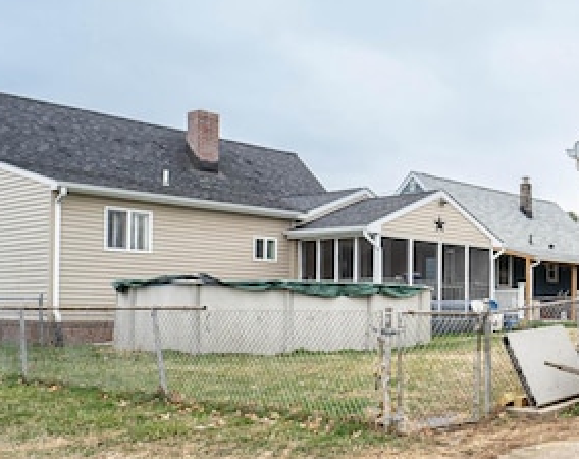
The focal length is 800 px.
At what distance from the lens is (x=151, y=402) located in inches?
388

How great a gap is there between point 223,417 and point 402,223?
14.0 m

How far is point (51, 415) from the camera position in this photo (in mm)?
9340

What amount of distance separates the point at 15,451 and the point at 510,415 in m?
4.75

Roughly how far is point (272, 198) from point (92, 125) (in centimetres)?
536

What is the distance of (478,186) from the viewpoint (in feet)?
106

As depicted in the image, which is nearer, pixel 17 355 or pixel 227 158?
pixel 17 355

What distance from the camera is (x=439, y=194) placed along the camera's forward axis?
75.9ft

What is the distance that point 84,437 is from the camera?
8.02m

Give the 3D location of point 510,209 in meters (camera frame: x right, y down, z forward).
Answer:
(8.89, -0.81, 31.18)

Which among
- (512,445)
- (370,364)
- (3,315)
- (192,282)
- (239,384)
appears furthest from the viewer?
(3,315)

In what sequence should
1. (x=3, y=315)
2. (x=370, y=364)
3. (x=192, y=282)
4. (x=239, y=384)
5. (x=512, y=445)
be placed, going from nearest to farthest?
(x=512, y=445), (x=239, y=384), (x=370, y=364), (x=192, y=282), (x=3, y=315)

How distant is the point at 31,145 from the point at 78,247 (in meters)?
3.39

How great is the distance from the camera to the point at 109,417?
901 cm

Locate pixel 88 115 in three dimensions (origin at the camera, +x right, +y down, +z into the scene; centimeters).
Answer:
(-556, -322, 2330)

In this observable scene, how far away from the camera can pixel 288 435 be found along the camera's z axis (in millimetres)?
7539

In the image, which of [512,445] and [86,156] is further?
[86,156]

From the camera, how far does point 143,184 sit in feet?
68.0

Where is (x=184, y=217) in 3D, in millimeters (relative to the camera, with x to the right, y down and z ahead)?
(-2699, -326, 21504)

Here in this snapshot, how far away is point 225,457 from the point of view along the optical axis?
22.4 ft

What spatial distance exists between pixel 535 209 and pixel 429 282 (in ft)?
39.3

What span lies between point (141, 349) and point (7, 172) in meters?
6.62
